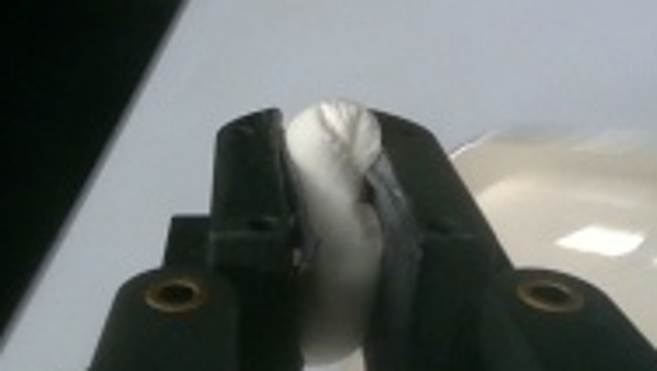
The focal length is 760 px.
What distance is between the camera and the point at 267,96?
0.40 metres

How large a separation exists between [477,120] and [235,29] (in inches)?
8.23

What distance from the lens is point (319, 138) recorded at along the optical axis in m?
0.10

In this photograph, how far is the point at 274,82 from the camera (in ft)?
1.32

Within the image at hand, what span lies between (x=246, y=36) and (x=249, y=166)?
1.191 feet

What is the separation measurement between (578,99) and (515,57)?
0.04 meters

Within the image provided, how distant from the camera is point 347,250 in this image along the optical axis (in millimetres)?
93

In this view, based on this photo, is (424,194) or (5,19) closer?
(424,194)

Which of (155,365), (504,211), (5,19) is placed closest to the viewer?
(155,365)

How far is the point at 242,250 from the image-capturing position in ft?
0.26

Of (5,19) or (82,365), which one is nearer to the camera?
(82,365)

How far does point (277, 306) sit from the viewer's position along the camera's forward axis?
0.269 ft

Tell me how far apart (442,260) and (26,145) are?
0.90m

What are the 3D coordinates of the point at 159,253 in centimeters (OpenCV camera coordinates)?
(-9.1, 3.6, 40.1)

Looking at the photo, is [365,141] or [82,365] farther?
[82,365]

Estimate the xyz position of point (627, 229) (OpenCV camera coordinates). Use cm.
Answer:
(8.6, 1.2, 23.3)

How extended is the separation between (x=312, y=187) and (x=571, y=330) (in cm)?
3.6

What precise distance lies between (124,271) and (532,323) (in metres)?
0.37

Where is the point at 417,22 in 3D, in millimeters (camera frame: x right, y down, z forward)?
(39, -73, 344)

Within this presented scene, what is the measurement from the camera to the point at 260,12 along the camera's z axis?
17.57 inches

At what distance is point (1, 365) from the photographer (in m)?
0.47

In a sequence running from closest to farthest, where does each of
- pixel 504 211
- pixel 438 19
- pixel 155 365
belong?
pixel 155 365 < pixel 504 211 < pixel 438 19

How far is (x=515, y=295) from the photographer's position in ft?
0.25
